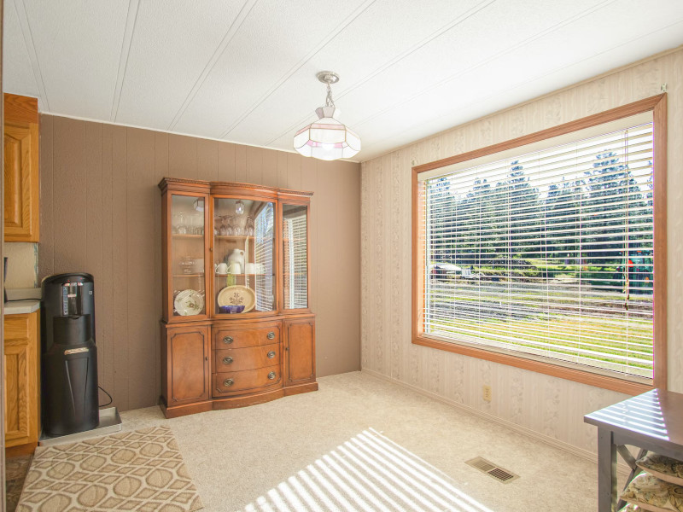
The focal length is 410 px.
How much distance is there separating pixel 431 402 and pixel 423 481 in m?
1.43

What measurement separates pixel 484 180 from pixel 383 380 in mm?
2396

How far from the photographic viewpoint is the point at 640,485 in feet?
5.38

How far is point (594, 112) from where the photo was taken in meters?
2.75

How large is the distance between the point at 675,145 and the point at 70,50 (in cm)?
352

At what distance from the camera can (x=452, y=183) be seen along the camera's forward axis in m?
3.87

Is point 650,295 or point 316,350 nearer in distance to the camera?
point 650,295

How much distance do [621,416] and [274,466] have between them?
1982 mm

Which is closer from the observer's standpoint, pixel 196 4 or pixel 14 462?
pixel 196 4

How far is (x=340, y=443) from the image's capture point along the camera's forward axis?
3006 millimetres

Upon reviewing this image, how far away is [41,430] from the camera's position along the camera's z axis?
3.14m

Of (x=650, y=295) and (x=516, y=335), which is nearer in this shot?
(x=650, y=295)

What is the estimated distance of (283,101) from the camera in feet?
10.3

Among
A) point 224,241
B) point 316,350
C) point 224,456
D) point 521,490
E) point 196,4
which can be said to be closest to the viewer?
point 196,4

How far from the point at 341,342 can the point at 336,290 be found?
0.62 meters

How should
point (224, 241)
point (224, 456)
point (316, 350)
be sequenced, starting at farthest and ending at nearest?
point (316, 350) → point (224, 241) → point (224, 456)

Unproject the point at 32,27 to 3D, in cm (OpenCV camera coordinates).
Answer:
(-160, -118, 214)

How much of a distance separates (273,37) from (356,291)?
3.23 metres

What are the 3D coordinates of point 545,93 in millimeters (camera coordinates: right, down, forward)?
(1468, -1173, 2988)

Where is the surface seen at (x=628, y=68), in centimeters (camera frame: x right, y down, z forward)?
(178, -116, 257)

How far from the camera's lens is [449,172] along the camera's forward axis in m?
3.84

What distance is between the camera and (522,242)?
3.22m

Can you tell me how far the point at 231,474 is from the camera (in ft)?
8.49
